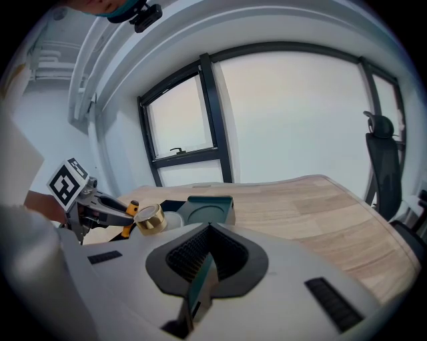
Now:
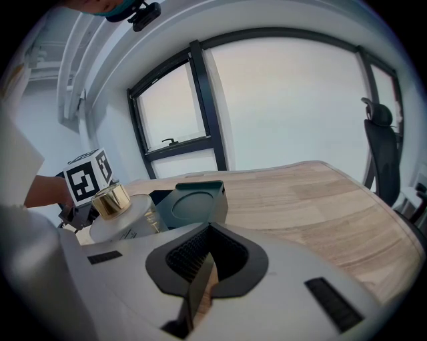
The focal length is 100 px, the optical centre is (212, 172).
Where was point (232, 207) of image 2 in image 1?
[238, 219]
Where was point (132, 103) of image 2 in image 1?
[142, 111]
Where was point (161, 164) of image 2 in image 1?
[167, 171]
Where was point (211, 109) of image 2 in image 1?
[218, 122]
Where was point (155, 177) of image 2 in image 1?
[161, 184]
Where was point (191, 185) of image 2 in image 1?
[202, 198]
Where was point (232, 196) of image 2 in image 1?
[238, 209]
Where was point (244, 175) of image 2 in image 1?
[249, 188]
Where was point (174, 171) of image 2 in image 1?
[180, 180]
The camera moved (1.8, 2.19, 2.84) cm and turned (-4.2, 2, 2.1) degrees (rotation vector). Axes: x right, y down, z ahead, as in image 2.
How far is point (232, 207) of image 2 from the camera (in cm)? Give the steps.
Same point in image 1: (238, 219)
Lens distortion: small
With the camera's turn undone = (238, 219) rotated by (4.2, -2, -2.1) degrees = (235, 209)
Shift in x = 235 - 232 = 3 px, too small to triangulate
Depth ≈ 25.1 cm
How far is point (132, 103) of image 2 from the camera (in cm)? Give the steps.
Same point in image 1: (142, 111)
Lens distortion: too large to triangulate
Depth ≈ 80.9 cm
